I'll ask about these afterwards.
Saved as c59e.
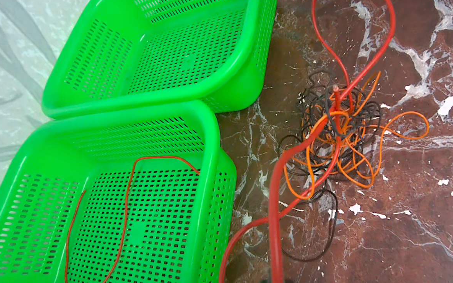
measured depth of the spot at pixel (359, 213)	23.5 cm
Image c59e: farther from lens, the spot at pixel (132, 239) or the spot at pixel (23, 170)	the spot at pixel (23, 170)
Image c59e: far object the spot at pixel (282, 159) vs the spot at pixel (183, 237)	the spot at pixel (183, 237)
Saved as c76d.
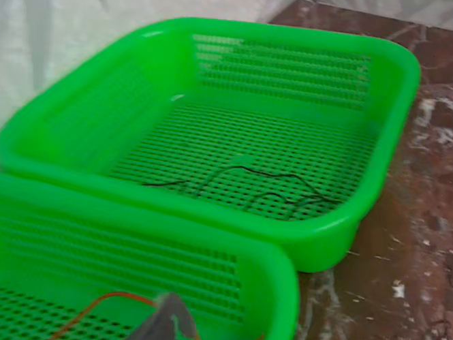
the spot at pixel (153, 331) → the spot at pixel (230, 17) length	71.4 cm
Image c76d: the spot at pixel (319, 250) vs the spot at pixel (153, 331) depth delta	27.6 cm
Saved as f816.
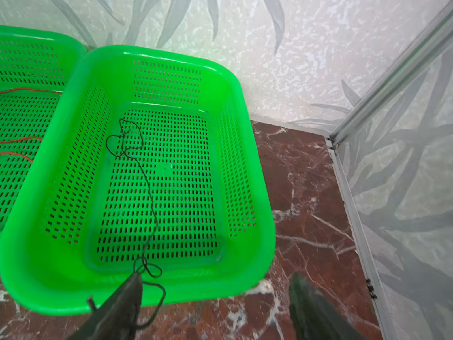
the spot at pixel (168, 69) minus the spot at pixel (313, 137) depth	-11.8 cm
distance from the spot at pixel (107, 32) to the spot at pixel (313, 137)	49.6 cm
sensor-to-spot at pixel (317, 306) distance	7.2 cm
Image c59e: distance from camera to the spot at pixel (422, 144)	22.1 cm
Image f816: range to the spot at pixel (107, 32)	36.6 cm
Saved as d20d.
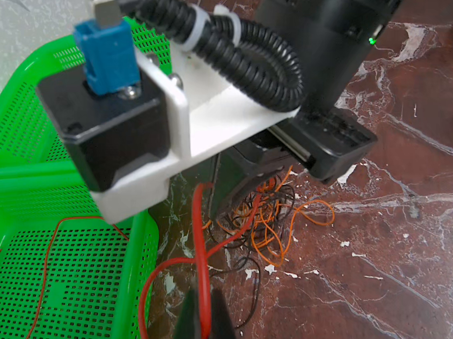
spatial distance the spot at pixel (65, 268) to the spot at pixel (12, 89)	32.3 cm
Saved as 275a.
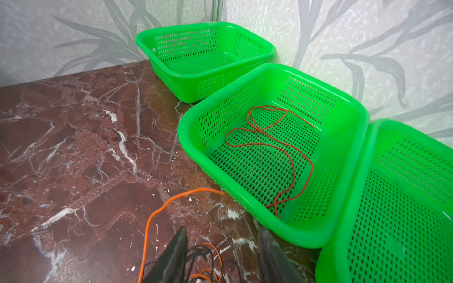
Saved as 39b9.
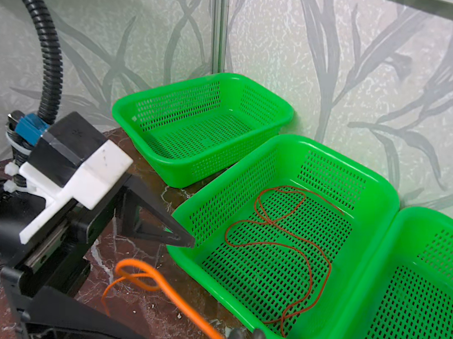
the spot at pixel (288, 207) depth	57.5 cm
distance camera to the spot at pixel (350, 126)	60.2 cm
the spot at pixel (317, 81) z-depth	63.4 cm
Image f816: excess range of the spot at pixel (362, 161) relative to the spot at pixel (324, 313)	40.1 cm
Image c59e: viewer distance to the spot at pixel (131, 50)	56.0 cm
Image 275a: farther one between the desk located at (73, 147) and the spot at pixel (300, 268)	the desk located at (73, 147)
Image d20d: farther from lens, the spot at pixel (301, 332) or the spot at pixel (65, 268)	the spot at pixel (65, 268)
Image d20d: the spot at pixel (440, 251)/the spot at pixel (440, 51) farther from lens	the spot at pixel (440, 51)
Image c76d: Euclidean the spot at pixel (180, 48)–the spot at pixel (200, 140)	12.6 cm
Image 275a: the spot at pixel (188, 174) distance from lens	31.2 cm
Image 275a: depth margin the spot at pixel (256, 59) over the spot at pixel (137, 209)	17.5 cm
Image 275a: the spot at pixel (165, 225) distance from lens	25.5 cm
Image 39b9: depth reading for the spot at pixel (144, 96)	68.1 cm
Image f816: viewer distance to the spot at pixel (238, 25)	35.7 cm
